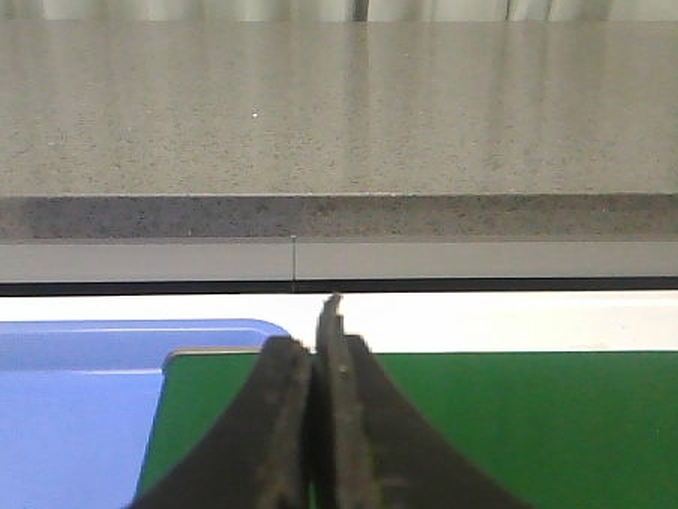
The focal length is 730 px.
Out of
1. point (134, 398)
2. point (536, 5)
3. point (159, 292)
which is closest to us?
point (134, 398)

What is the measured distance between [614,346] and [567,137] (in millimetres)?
220

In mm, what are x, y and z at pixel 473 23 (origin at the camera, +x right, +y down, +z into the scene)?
(209, -359, 1138)

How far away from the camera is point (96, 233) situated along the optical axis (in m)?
0.595

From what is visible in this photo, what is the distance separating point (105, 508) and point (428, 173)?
0.360 meters

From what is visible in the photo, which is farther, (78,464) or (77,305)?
(77,305)

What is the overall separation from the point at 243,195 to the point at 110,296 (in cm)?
15.1

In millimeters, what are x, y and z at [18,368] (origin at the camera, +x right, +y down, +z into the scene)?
(-231, 82, 531)

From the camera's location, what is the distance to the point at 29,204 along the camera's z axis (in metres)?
0.577

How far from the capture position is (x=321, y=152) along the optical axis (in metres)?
0.667

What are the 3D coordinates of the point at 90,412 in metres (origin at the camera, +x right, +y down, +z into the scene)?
(-0.168, 0.106, 0.500)

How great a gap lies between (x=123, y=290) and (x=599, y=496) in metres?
0.418

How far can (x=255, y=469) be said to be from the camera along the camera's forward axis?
7.6 centimetres

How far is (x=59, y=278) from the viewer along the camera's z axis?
62.2 cm

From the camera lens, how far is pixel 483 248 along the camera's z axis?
62.1 centimetres

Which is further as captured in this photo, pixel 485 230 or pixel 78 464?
pixel 485 230

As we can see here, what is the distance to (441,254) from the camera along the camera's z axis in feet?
2.048

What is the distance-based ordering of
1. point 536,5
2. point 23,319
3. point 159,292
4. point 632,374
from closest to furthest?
point 632,374
point 23,319
point 159,292
point 536,5

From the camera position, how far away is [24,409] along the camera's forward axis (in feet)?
1.647

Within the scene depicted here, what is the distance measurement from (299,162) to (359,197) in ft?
0.278

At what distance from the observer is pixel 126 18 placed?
1.137 meters

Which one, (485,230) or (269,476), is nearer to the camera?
(269,476)

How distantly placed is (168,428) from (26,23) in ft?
3.001
